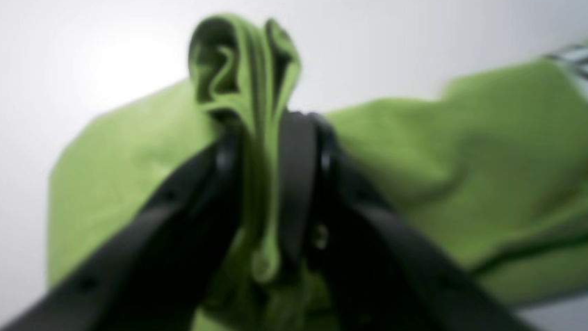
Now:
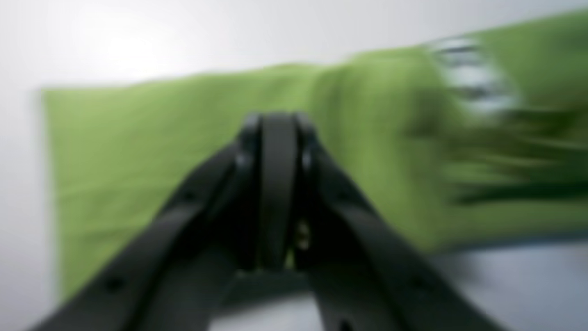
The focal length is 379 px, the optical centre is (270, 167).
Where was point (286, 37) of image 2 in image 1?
[335, 63]
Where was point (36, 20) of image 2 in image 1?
[61, 85]
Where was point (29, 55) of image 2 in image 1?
[58, 124]
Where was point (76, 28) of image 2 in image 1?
[104, 88]
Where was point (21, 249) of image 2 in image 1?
out of view
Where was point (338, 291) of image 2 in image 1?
on the gripper
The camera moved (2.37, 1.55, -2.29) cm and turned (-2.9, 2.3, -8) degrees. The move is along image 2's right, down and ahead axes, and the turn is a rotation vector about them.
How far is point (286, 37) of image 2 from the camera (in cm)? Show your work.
Match in image 1: (335, 63)
Lens distortion: small
Without the rotation = (335, 63) rotated by (2.9, -2.3, 8) degrees = (336, 52)
Shift in x = 336 − 286 = 50 px
Pixels from centre = 336 − 270 = 66 px
Depth = (focal length × move right − pixels from centre × move ahead) / shift = (379 × 2.37 − 66 × (-2.29)) / 50 = (898.23 − (-151.14)) / 50 = 1049.37 / 50 = 21.0 cm
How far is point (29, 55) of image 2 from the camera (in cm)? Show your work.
Match in image 1: (58, 124)
Lens distortion: small
Without the rotation = (58, 124) rotated by (2.9, -2.3, 8) degrees = (45, 72)
Shift in y = 72 − 55 = 17 px
Pixels from centre = 72 − 167 = -95 px
Depth = (focal length × move down − pixels from centre × move ahead) / shift = (379 × 1.55 − (-95) × (-2.29)) / 17 = (587.45 − 217.55) / 17 = 369.9 / 17 = 21.8 cm
